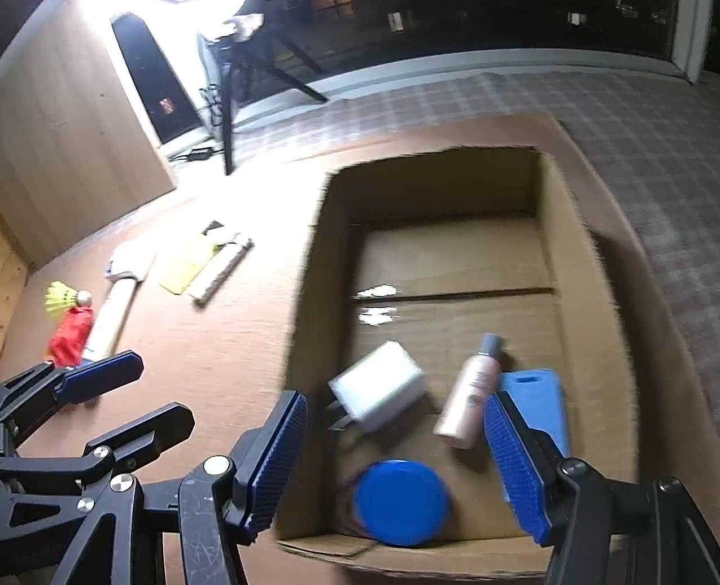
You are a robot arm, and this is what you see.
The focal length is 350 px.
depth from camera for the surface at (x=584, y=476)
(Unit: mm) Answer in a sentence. From the viewpoint of this photo, the surface at (x=584, y=476) is 61mm away.
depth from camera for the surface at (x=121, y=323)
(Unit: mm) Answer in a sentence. From the viewpoint of this photo, the surface at (x=121, y=323) is 369mm away.
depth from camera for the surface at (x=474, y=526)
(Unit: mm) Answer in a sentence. From the viewpoint of this photo, the surface at (x=474, y=526) is 168mm away.
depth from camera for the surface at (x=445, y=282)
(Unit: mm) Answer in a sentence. From the viewpoint of this photo, the surface at (x=445, y=282) is 264mm away.
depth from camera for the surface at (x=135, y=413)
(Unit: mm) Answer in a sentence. From the viewpoint of this photo, the surface at (x=135, y=413) is 297mm away.
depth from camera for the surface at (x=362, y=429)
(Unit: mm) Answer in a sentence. From the viewpoint of this photo, the surface at (x=362, y=429) is 205mm away.
